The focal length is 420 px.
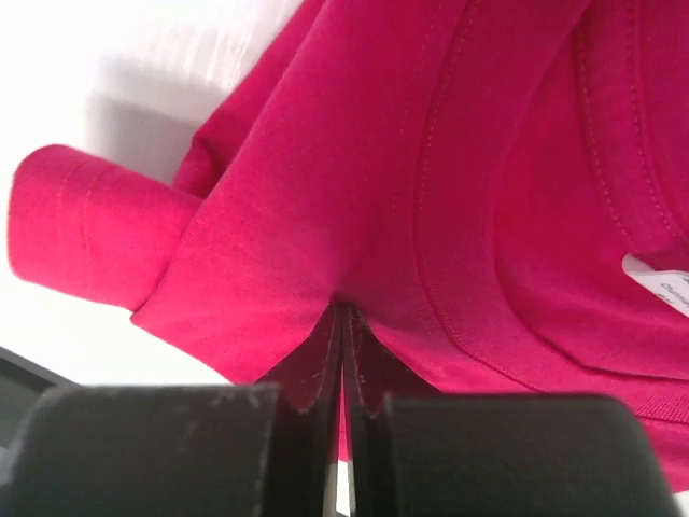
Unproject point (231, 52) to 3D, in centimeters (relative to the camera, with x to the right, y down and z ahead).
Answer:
(-3.3, -6.2, 12.2)

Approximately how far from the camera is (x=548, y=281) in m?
0.12

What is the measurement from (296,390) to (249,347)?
9.6cm

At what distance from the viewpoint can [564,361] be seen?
0.13 m

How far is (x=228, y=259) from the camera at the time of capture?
0.12 m

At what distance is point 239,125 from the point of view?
130 mm

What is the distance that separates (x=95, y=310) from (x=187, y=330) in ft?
0.30

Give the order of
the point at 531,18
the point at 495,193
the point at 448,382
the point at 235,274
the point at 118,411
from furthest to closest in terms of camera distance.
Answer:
the point at 448,382 → the point at 235,274 → the point at 495,193 → the point at 531,18 → the point at 118,411

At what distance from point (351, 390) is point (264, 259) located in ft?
0.20

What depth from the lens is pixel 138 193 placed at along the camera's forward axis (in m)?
0.12

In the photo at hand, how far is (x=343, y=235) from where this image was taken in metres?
0.12

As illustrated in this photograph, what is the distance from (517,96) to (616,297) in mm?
62

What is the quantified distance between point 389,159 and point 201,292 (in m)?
0.07

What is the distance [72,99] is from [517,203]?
0.488ft

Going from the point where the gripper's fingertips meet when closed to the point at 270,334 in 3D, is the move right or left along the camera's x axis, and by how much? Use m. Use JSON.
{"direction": "left", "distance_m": 0.027}

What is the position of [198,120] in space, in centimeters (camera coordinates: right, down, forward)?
(-4.8, -4.7, 13.7)

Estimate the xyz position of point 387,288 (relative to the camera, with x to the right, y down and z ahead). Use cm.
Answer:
(1.3, 0.7, 13.0)

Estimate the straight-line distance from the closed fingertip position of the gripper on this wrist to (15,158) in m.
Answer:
0.14

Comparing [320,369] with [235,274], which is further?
[235,274]

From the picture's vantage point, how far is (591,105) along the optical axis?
93 mm

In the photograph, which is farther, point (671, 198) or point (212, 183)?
point (212, 183)

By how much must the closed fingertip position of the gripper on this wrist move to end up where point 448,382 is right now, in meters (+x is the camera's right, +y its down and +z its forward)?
(0.038, 0.025, 0.000)

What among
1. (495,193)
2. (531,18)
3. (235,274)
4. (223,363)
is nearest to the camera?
(531,18)

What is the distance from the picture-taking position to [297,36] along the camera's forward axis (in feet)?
0.36

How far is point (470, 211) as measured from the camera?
111 mm

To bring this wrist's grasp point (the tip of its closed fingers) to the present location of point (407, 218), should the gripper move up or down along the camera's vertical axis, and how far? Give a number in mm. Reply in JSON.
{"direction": "up", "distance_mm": 30}

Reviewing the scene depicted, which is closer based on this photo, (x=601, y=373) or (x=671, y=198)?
(x=671, y=198)
